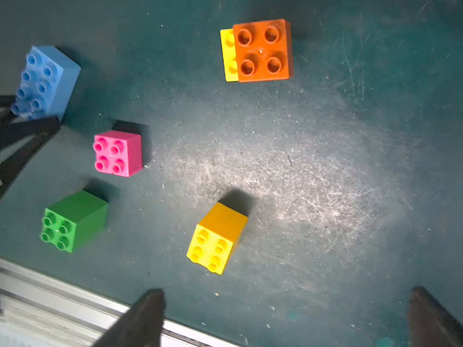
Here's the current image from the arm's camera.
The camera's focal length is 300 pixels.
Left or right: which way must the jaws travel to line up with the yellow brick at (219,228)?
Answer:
left
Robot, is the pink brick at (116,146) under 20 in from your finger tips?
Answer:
yes
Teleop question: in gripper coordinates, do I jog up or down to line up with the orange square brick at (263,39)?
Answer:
up
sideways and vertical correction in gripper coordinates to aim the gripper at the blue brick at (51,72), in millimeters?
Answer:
194 left; 23 up
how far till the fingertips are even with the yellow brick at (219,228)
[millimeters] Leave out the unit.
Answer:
123
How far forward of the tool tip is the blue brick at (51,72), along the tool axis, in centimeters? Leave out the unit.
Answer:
18.7
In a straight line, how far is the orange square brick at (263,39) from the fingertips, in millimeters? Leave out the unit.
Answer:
131
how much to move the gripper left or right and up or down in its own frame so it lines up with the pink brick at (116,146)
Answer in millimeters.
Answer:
137 left; 30 down
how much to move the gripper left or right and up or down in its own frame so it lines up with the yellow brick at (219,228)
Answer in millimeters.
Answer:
47 left; 81 down
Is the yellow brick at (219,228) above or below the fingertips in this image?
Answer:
above
